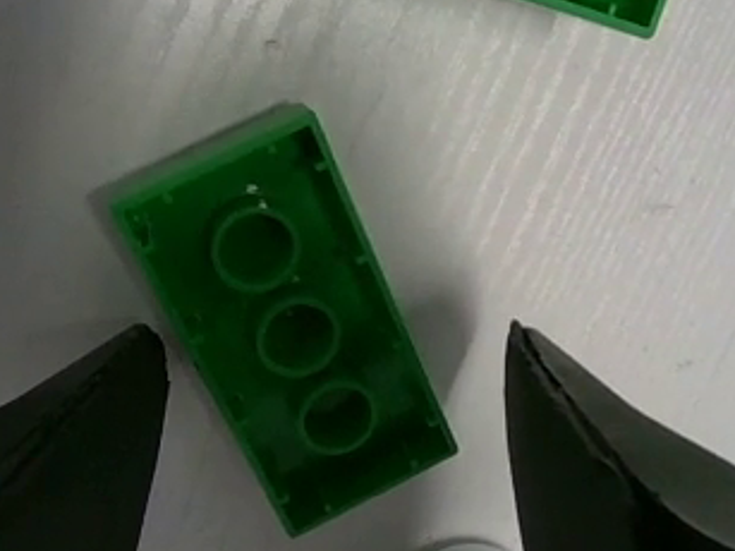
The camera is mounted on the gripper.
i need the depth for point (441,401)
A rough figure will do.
about 0.17 metres

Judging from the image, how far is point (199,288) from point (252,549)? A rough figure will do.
about 0.05 metres

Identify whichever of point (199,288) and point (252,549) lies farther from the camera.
point (252,549)

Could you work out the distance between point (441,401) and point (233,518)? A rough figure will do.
about 0.04 metres

